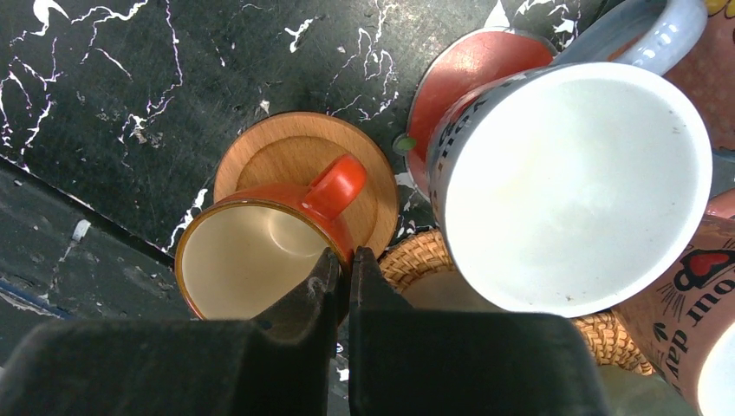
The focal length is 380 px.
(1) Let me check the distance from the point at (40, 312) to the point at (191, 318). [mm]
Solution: About 81 mm
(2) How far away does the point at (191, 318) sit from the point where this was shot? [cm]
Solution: About 21.8 cm
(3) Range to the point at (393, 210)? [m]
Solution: About 0.184 m
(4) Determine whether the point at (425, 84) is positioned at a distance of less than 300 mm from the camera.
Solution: Yes
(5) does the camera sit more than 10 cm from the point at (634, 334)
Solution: Yes
